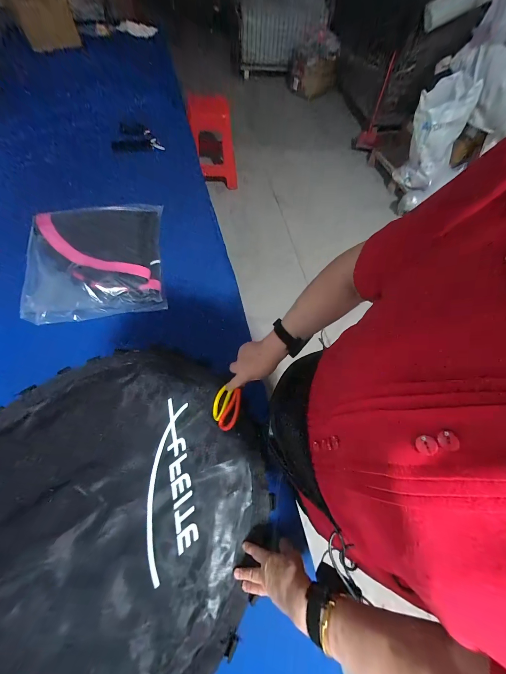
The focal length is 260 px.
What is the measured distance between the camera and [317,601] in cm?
38.0

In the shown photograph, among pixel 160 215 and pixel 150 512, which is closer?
pixel 150 512

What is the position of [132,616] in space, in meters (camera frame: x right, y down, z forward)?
(-0.240, 0.554, 0.512)

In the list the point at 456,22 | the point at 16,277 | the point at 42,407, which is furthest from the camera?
the point at 456,22

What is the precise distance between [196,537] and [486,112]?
2.196m

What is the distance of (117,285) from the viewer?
0.783m

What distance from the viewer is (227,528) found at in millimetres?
585

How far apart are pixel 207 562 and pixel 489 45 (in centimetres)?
198.6

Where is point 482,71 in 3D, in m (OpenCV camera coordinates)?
(1.004, -1.162, 1.127)

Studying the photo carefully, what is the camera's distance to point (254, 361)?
57.3 cm

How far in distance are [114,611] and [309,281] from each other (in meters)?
2.350

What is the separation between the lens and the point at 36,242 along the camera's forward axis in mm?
910

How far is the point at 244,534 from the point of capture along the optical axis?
1.914 ft

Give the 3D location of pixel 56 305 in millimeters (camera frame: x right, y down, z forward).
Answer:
(-620, -98, 813)

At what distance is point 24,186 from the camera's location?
0.832 meters

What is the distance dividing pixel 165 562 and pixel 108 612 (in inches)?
4.92

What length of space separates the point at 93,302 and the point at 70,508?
0.548 meters

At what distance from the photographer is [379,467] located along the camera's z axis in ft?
0.647

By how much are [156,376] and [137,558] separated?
0.406 metres

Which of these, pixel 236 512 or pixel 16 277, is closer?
pixel 236 512

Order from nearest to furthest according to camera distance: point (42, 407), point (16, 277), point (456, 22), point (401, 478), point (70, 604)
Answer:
1. point (401, 478)
2. point (70, 604)
3. point (42, 407)
4. point (16, 277)
5. point (456, 22)

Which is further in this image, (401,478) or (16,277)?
(16,277)

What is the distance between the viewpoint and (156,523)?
1.898ft
